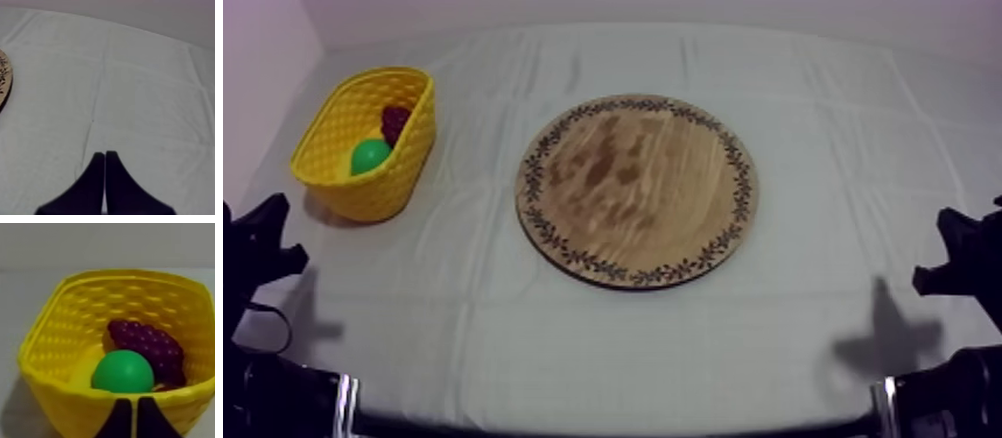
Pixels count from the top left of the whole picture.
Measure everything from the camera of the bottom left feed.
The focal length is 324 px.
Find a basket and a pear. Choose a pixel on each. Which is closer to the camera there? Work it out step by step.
Basket: pixel (65, 411), depth ≈ 27.7 cm
Pear: pixel (122, 372), depth ≈ 34.7 cm
Compare the depths: 27.7 < 34.7
Closer: basket
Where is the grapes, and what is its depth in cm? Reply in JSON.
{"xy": [148, 346], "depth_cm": 41.2}
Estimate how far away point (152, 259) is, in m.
0.727
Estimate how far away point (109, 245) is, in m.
0.720
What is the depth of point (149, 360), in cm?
40.6
